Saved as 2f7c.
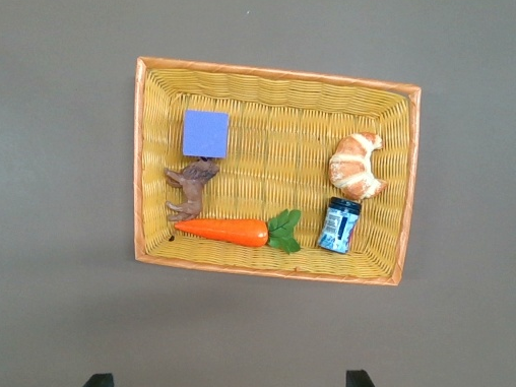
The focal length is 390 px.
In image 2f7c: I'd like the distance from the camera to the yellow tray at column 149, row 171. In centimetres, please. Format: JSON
{"value_cm": 56.3}

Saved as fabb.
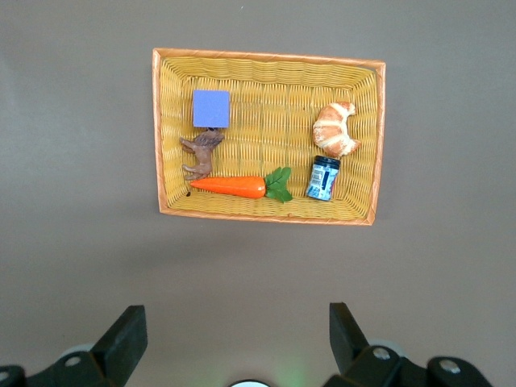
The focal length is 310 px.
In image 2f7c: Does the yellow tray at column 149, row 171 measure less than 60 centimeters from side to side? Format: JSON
{"value": true}

